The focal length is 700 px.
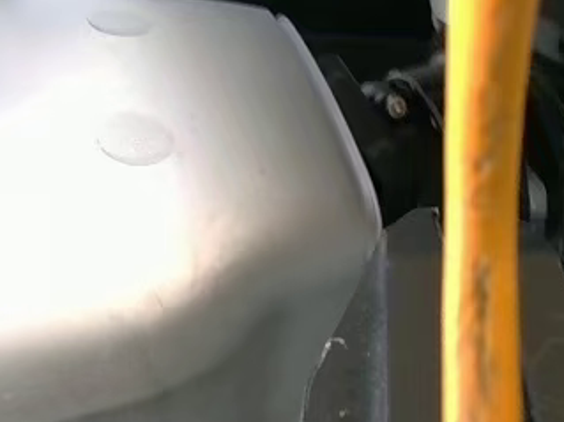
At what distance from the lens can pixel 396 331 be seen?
67mm

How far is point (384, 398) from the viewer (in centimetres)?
6.3

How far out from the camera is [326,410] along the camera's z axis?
0.07 m

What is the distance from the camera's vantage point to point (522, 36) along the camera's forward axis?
5.4cm

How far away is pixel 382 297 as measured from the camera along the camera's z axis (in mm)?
72

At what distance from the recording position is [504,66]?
0.177 ft

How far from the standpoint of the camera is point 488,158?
0.187 feet

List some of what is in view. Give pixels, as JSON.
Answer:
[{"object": "wire", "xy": [490, 184]}]

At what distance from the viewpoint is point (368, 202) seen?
19.7 centimetres
